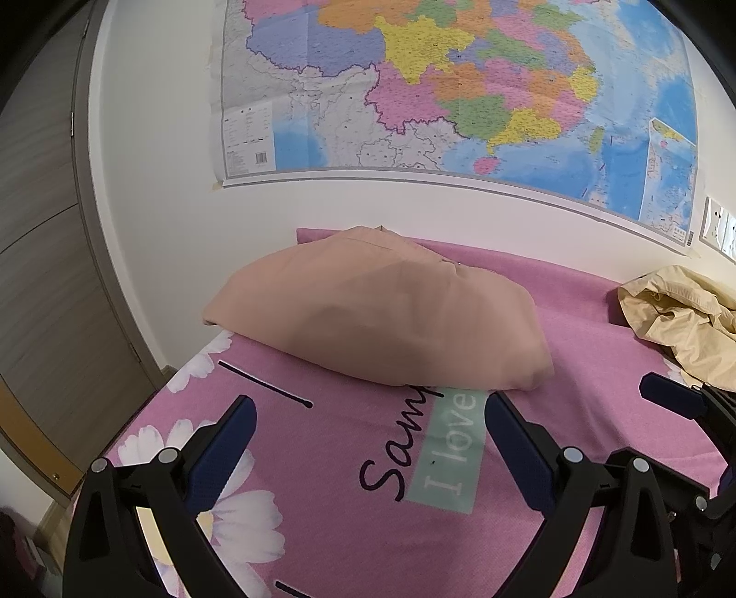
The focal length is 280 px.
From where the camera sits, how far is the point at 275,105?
0.37m

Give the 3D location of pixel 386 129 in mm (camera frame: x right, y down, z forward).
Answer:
(28, -281, 359)

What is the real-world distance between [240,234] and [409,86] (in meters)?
0.46

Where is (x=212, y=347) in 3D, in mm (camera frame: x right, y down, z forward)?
(-184, 38, 297)

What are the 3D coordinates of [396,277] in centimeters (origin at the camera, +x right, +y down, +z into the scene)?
(3.3, -4.2, 31.1)

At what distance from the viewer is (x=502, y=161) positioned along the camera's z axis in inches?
13.03

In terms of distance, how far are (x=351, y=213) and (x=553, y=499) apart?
475mm

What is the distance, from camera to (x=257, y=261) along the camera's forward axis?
1.290ft

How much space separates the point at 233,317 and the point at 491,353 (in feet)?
0.97

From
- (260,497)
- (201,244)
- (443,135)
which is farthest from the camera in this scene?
(201,244)

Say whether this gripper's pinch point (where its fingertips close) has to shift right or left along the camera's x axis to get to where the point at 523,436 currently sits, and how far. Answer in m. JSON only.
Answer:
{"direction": "right", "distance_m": 0.050}

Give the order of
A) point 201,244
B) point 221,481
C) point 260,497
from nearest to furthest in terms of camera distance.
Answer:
1. point 221,481
2. point 260,497
3. point 201,244

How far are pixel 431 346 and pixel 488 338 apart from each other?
0.181ft

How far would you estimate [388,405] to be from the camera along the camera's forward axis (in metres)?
0.24

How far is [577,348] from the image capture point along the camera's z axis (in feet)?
0.92

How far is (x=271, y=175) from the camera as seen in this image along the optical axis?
0.46 metres

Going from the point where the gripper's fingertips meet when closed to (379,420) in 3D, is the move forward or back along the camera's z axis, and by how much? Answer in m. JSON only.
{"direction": "forward", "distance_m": 0.095}

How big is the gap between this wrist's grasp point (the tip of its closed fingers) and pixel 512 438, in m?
0.07

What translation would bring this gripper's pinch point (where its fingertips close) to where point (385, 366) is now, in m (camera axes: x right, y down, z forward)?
(0.017, 0.012, 0.119)

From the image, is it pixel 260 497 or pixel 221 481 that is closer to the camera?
pixel 221 481

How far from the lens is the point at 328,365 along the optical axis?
268mm

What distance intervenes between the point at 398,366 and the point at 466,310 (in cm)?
8.5

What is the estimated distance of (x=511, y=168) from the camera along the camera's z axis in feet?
1.09

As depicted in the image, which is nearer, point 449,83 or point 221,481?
point 221,481

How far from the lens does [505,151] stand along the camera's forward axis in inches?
12.62

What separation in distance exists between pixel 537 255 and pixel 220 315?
1.573 feet
